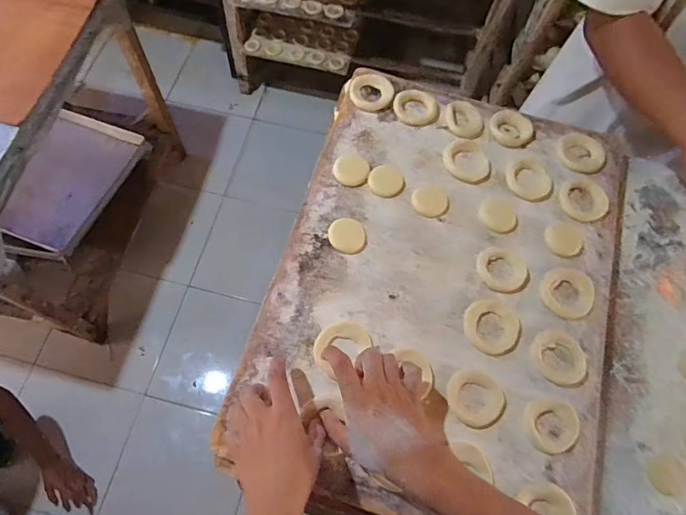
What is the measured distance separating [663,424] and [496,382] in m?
0.226

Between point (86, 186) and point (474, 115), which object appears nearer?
point (474, 115)

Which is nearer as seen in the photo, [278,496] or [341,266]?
[278,496]

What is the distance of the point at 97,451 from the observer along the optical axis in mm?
1304

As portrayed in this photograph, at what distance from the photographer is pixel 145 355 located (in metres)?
1.442

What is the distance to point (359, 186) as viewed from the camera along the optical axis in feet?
2.093

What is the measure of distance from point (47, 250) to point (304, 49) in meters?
1.176

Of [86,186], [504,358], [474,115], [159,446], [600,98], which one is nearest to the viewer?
[504,358]

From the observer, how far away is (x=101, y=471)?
1287mm

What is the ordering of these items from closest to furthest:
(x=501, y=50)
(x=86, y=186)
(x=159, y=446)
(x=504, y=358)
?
(x=504, y=358) < (x=159, y=446) < (x=86, y=186) < (x=501, y=50)

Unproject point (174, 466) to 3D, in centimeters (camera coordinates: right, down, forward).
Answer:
(-54.7, 68.1, 133.6)

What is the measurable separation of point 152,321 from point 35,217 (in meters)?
0.506

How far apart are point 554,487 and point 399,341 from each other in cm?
22.8

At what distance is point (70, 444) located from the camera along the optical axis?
130.0 centimetres

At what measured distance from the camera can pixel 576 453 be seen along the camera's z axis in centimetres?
51.2

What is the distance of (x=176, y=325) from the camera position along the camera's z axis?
1485 mm

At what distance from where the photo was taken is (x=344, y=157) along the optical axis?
2.142 feet

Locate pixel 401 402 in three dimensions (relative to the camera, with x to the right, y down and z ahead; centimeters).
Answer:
(5.8, 14.9, 44.2)

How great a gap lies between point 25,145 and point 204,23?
131.1 cm

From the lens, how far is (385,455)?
1.315 feet

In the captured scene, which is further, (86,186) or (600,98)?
(86,186)

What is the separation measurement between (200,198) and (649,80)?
1465 mm

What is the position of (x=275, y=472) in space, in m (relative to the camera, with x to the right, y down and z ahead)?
(-0.061, 0.195, 0.380)
